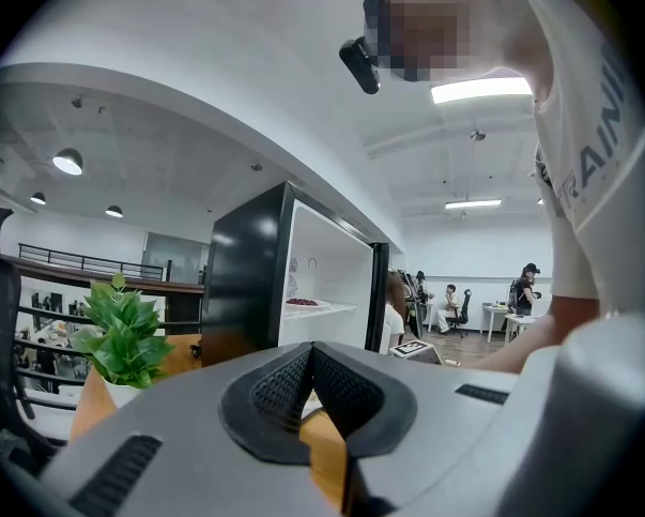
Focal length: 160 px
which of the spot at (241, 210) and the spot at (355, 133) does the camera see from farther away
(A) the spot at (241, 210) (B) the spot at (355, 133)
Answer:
(B)
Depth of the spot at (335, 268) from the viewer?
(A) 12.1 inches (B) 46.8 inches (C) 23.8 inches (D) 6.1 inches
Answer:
(C)
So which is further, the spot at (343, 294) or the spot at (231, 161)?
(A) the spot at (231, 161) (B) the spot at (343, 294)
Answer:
(A)
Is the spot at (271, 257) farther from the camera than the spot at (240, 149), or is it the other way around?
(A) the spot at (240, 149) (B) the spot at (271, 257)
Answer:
(A)
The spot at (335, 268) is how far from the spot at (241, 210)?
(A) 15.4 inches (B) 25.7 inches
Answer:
(A)
